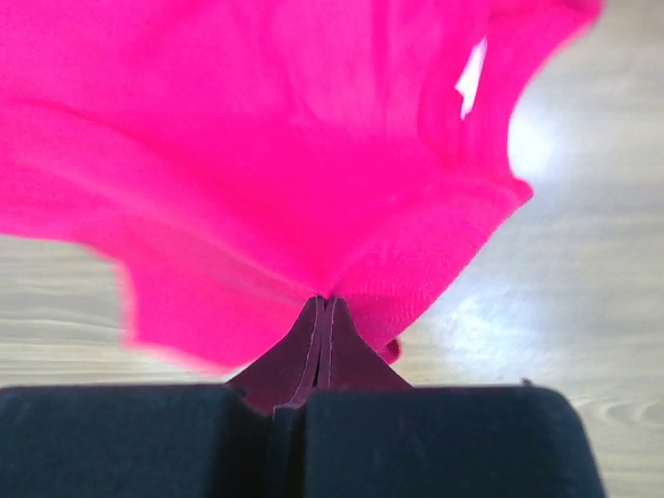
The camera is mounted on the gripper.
Operator: Next, the distance between pixel (452, 324) and the small white tag at (471, 76). Round it. Write numbers in words.
Robot: six inches
Operator: How far from pixel (528, 318) is pixel (170, 427)? Round it. Write numbers in words.
Robot: eleven inches
Operator: How far does the camera sit from the small white tag at (471, 76)? Round it. Write numbers in words.
Robot: ten inches
